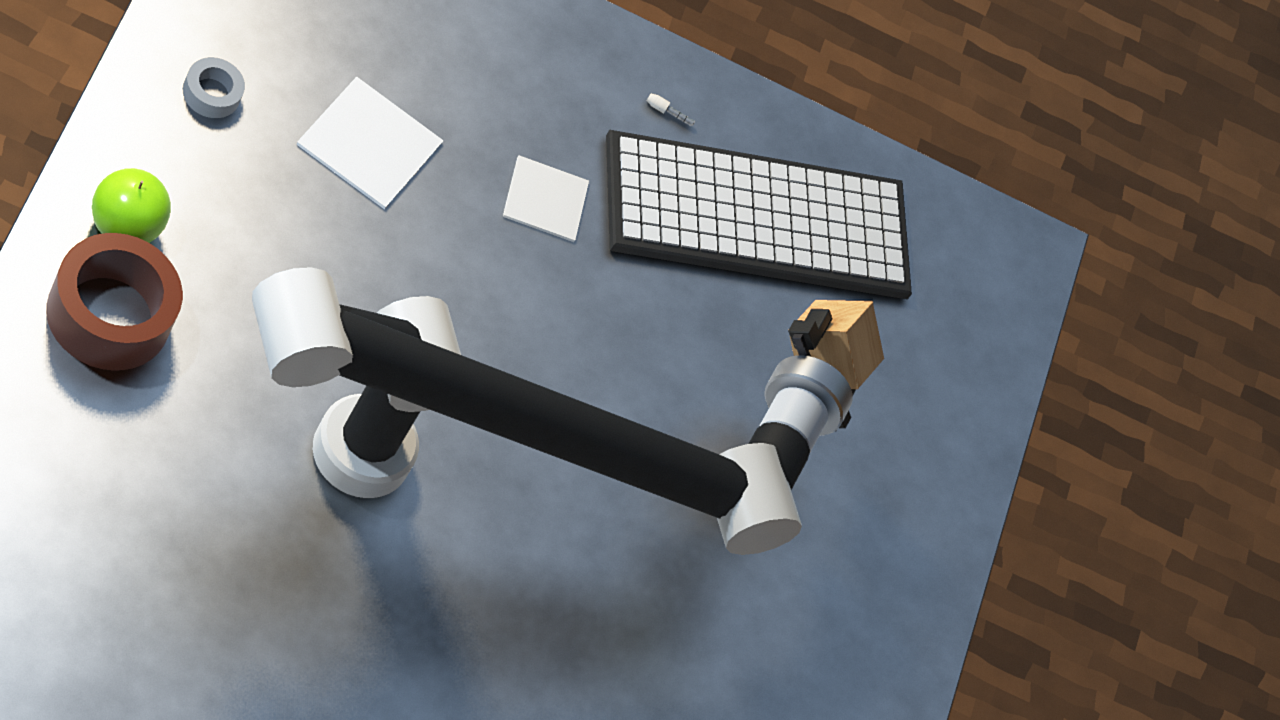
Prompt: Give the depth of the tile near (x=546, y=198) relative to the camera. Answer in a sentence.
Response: The estimated depth of the tile near (x=546, y=198) from the camera is 11.1 feet.

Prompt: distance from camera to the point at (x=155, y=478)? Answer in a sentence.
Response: From the viewpoint of this photo, the point at (x=155, y=478) is 10.1 feet away.

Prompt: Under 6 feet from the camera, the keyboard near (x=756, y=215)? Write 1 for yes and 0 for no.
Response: 0

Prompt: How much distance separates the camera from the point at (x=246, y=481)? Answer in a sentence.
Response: From where the picture was taken, the point at (x=246, y=481) is about 10.2 feet away.

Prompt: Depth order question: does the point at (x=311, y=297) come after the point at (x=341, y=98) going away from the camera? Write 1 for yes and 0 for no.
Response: 0

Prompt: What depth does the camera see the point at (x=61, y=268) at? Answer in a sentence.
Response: Looking through the camera, the point at (x=61, y=268) is about 10.2 feet away.

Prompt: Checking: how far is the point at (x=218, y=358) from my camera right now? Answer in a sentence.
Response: The distance from the camera to the point at (x=218, y=358) is 10.4 feet.

